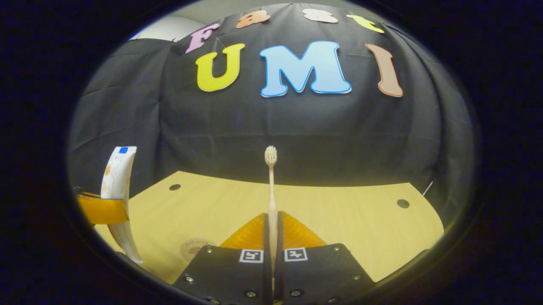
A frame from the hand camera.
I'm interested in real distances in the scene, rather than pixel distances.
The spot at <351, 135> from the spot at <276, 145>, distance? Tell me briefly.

roughly 31.4 centimeters

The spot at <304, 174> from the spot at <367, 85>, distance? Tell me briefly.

roughly 50.9 centimeters

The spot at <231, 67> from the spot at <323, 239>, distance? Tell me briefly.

roughly 84.2 centimeters

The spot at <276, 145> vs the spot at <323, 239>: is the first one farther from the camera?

yes

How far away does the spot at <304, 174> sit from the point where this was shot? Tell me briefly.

57.6 centimeters.

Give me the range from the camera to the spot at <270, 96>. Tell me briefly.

52.4 centimeters.

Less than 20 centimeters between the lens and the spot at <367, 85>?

no

